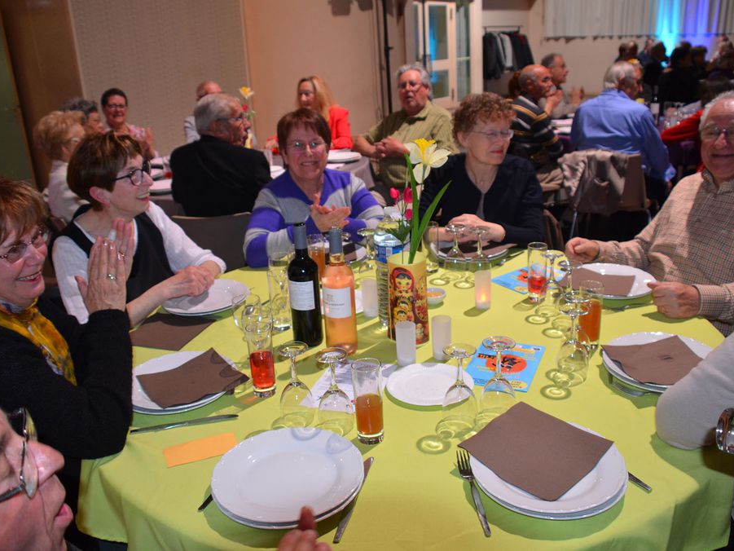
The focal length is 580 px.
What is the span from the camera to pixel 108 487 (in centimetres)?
136

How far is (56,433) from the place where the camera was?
1381 millimetres

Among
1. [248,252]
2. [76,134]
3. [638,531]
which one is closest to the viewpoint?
[638,531]

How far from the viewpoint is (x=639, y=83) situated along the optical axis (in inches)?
329

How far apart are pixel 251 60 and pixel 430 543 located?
7.60m

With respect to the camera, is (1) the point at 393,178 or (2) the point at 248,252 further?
(1) the point at 393,178

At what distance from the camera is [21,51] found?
24.1 feet

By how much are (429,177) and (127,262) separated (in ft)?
5.68

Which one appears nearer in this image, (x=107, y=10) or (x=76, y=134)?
(x=76, y=134)

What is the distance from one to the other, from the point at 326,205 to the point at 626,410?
1908 mm

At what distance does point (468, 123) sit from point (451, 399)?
78.0 inches

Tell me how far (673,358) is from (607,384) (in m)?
0.22

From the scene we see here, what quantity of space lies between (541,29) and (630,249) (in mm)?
11164

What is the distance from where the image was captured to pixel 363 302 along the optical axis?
2077 millimetres

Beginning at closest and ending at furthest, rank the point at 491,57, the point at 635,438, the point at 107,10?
1. the point at 635,438
2. the point at 107,10
3. the point at 491,57

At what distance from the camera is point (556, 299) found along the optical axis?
2112 millimetres

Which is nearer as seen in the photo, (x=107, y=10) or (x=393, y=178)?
(x=393, y=178)

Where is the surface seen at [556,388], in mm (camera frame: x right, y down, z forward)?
(516, 307, 1573)

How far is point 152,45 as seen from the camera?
269 inches

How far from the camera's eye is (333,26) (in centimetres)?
784

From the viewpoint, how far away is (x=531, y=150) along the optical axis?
5.09 m

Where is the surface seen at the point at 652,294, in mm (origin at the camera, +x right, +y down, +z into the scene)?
(1021, 68, 2064)

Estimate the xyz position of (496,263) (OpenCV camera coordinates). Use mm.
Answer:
(571, -52, 2554)
